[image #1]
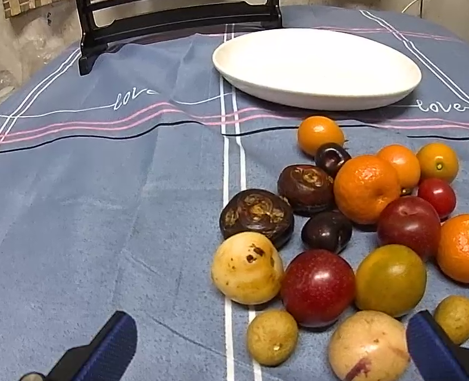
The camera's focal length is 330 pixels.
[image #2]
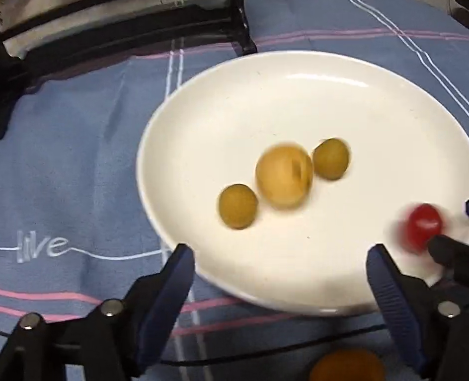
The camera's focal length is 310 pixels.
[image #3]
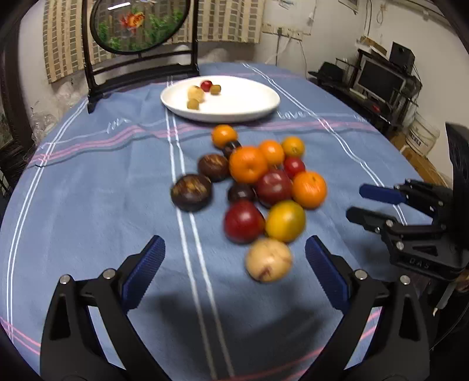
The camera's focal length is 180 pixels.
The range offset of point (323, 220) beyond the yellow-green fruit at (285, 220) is 0.04 m.
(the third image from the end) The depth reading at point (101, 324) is 0.17 m.
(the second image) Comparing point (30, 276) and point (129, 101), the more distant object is point (129, 101).
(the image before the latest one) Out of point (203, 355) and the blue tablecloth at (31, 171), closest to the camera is point (203, 355).
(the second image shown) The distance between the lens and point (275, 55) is 0.28 m.
